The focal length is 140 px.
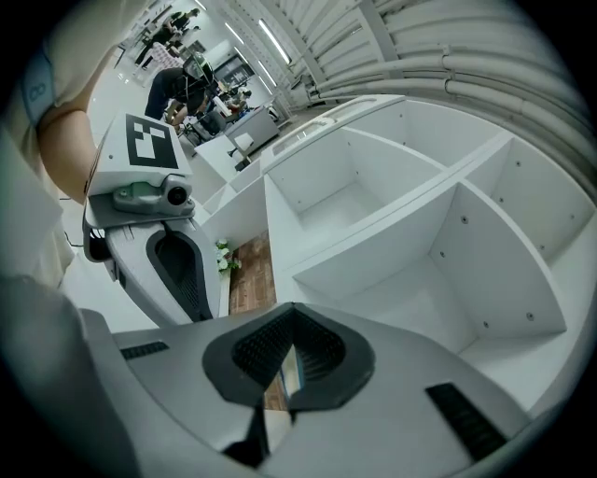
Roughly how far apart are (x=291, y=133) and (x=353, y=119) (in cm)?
32.3

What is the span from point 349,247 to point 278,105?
362.0 centimetres

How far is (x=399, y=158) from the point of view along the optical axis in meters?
0.241

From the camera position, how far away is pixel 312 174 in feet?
1.703

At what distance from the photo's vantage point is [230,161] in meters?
1.587

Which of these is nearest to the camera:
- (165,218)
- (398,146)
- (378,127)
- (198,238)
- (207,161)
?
(165,218)

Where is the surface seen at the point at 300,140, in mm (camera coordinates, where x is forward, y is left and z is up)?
(455, -15, 340)

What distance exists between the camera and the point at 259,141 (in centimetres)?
224.6

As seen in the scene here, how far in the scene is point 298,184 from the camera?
54.1 cm

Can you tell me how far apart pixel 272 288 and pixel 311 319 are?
0.535 m

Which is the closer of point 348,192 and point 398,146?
point 398,146

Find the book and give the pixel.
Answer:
[287,369]

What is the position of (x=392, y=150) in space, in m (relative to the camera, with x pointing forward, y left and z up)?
(0.249, -0.210, 0.185)

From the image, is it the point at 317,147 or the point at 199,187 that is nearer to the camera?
the point at 317,147

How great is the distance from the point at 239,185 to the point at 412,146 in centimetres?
89.3

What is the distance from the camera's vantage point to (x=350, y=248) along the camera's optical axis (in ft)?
0.577

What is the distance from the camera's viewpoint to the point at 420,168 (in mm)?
200

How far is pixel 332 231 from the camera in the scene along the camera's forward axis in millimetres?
503
